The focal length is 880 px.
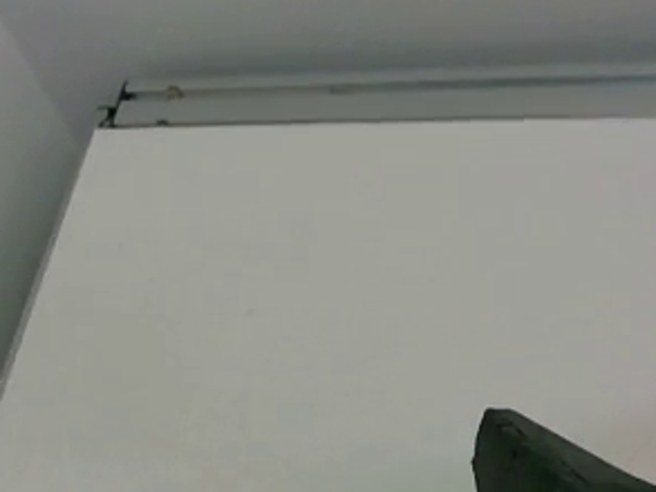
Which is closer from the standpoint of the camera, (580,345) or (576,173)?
(580,345)

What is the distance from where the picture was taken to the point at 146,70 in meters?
0.627

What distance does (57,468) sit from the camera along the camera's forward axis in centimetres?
43.1

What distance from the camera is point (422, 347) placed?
43.2cm

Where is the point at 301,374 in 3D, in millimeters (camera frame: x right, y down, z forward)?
(-14, 65, 436)

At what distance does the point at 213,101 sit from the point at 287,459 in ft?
0.907

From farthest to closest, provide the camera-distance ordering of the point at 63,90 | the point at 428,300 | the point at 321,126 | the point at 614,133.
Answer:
the point at 63,90, the point at 321,126, the point at 614,133, the point at 428,300

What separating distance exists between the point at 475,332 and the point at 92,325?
0.683 ft

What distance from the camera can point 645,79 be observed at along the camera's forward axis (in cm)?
52.5

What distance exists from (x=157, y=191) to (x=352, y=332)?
0.528ft

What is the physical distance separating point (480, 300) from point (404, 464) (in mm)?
93

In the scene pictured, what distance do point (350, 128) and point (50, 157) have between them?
0.298 meters

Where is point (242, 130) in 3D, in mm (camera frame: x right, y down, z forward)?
(-53, -70, 543)

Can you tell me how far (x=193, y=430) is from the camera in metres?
0.429

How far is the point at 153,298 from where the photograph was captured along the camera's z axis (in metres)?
0.482

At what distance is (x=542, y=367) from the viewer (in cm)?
41.4

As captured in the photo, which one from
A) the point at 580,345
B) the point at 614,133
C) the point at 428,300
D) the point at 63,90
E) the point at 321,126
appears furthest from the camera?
the point at 63,90

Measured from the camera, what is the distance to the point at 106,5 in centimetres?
58.4

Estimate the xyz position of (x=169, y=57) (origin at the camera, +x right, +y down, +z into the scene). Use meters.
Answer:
(-0.111, -0.130, 0.613)

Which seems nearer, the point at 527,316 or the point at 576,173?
the point at 527,316

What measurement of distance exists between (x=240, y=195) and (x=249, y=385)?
12.4cm

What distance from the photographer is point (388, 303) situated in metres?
0.450

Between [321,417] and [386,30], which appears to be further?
[386,30]
